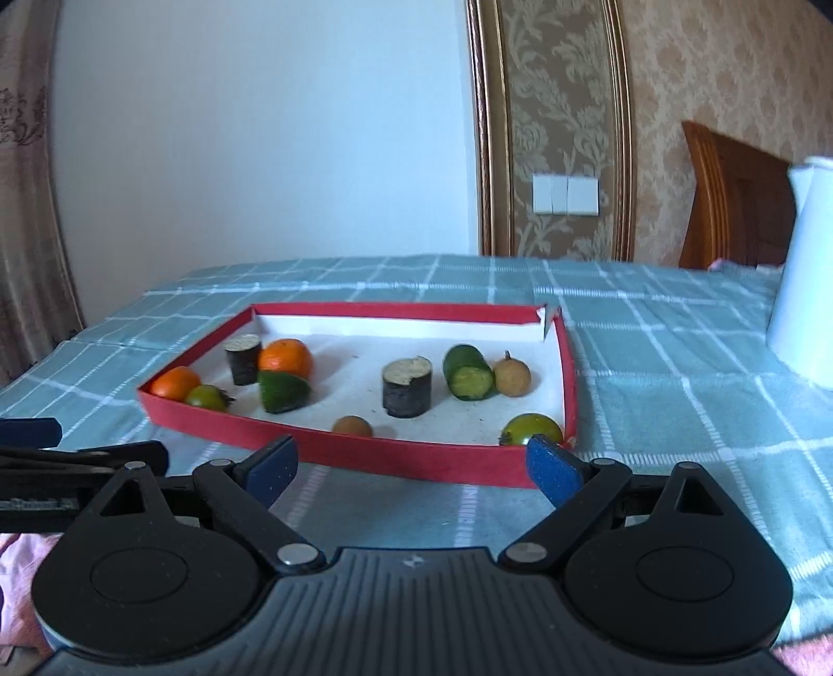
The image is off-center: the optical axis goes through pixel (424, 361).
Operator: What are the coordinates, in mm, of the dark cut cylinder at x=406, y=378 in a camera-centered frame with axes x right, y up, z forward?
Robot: (-4, -21, 256)
